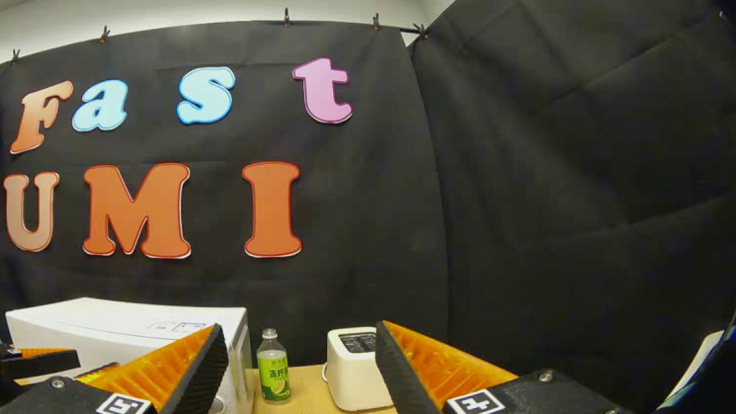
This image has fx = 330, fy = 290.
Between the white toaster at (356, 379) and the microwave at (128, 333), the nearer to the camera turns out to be the microwave.
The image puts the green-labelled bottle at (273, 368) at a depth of 54.8 centimetres.
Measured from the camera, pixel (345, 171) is 94.3 centimetres away.
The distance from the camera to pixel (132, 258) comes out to 69.9 centimetres.
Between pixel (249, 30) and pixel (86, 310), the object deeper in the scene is pixel (249, 30).
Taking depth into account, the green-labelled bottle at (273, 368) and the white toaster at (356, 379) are 17.4 centimetres apart.
